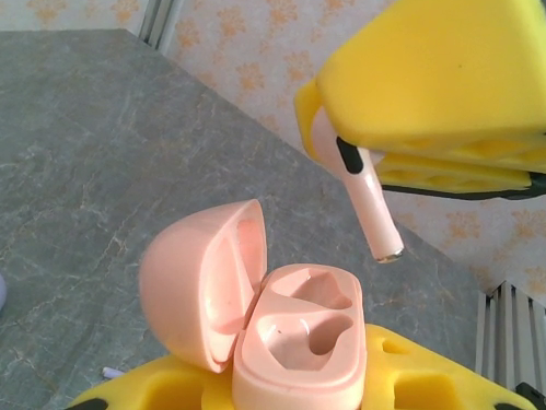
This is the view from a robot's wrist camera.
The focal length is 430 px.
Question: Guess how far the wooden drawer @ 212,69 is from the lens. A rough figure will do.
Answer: not in frame

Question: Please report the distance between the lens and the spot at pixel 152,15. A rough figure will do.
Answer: 0.75 m

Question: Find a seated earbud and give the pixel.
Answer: not found

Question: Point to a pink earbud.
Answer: 369,205

